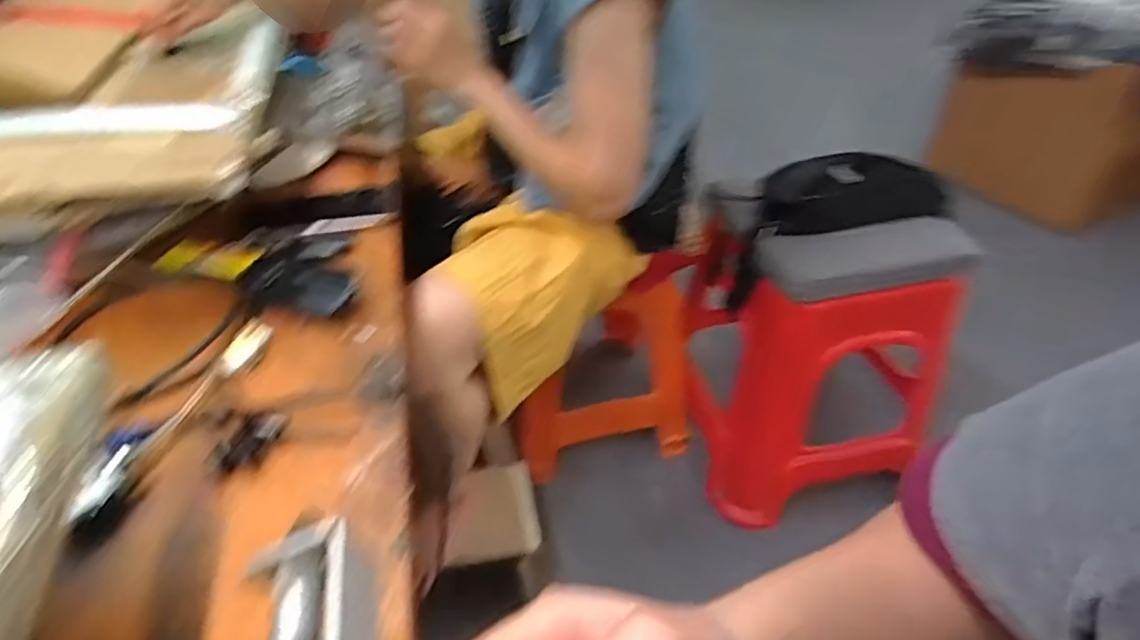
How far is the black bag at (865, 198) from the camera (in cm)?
95.4
